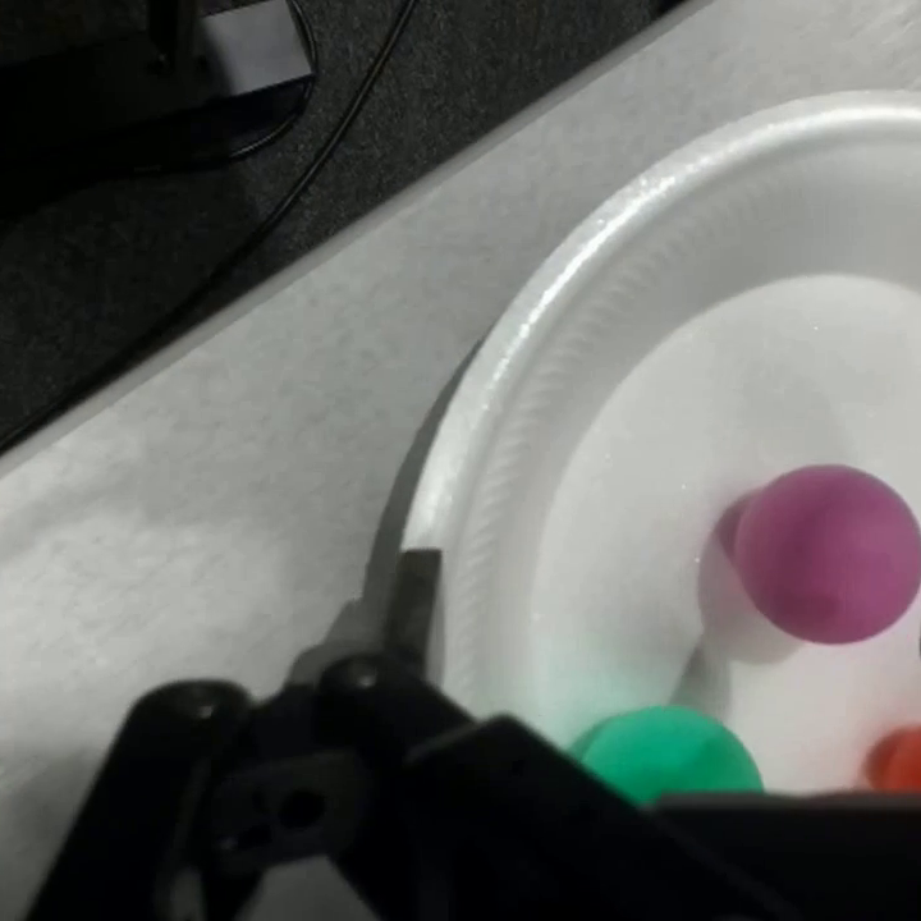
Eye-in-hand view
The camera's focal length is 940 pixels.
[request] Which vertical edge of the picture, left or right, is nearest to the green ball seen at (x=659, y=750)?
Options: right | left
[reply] right
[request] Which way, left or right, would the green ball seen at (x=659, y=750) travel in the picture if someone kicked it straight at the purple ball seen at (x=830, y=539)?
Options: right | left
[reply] right
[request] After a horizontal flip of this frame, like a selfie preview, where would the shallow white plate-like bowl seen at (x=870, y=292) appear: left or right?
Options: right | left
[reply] left
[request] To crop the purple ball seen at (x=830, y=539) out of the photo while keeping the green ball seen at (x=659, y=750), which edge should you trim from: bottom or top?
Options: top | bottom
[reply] top
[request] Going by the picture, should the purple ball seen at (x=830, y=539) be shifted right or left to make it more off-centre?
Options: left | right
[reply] right
